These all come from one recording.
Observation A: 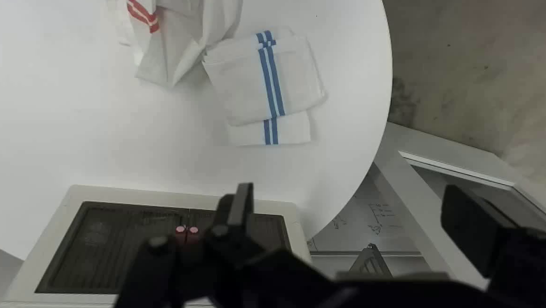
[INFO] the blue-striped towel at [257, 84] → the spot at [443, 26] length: 100.2cm
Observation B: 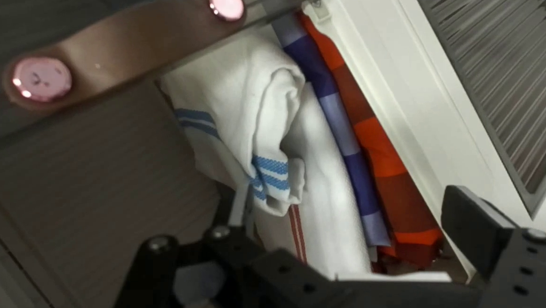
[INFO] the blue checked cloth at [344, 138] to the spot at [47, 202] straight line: 30.7cm
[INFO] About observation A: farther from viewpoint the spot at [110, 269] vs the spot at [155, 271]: the spot at [110, 269]
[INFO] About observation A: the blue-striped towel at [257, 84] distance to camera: 56.6cm
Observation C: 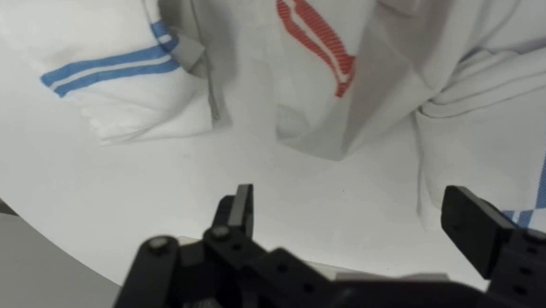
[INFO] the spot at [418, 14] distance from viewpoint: 22.7cm
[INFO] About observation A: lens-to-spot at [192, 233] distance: 65.0cm
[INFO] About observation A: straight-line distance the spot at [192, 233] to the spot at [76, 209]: 21.2cm
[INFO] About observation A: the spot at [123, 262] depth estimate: 56.6cm
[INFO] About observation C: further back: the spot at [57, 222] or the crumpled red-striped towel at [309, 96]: the spot at [57, 222]
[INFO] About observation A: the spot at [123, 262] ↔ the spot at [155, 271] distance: 53.7cm
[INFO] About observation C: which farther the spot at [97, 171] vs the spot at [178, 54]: the spot at [97, 171]
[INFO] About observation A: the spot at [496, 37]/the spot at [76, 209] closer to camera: the spot at [76, 209]
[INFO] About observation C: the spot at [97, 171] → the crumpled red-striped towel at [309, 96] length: 34.5cm
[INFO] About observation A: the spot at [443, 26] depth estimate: 124.9cm
